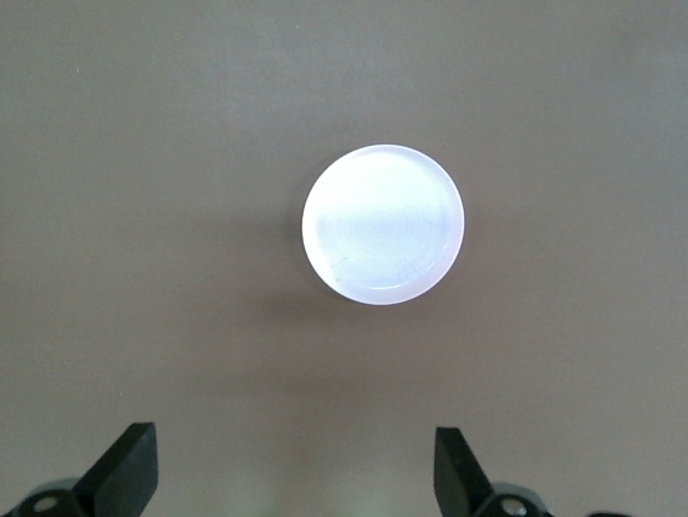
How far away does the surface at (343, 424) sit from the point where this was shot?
about 0.620m
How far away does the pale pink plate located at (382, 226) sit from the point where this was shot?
about 0.554m
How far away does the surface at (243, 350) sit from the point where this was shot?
about 0.590m
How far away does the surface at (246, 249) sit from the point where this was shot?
about 0.559m
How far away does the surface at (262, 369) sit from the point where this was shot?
about 0.597m
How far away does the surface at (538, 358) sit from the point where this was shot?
about 0.609m
